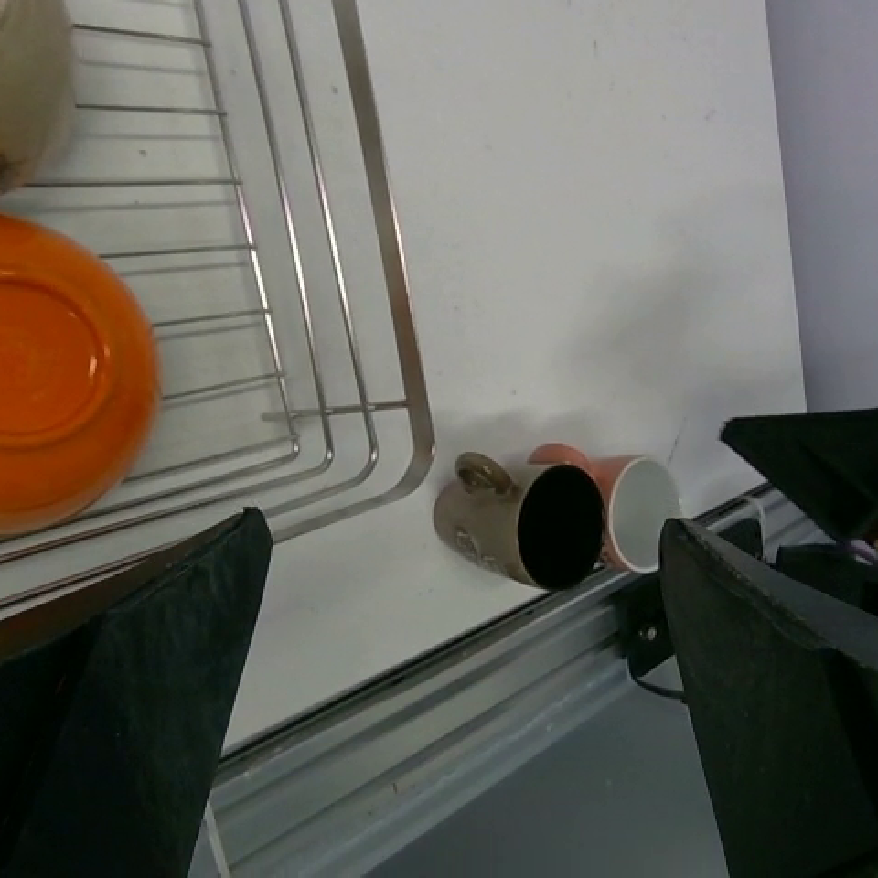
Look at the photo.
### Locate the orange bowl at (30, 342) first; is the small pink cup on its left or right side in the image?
right

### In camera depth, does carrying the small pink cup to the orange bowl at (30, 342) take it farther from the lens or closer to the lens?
closer

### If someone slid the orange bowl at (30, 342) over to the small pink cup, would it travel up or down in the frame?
down

